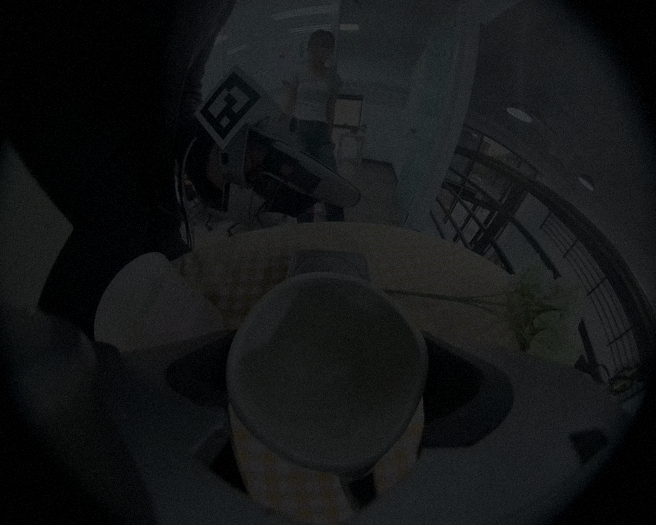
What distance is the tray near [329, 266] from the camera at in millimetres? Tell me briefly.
177mm, roughly.
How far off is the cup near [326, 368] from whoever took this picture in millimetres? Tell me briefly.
Around 95mm.
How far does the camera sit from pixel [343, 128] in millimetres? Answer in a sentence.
Its depth is about 2932mm.
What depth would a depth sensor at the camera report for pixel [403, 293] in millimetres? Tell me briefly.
Maybe 174mm.
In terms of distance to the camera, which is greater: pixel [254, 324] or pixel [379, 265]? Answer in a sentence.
I think pixel [379, 265].
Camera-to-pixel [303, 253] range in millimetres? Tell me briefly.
Close to 189mm.
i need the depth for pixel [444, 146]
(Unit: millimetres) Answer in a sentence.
The camera is 869mm from pixel [444, 146].
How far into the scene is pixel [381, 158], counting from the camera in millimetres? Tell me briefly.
Approximately 3310mm.
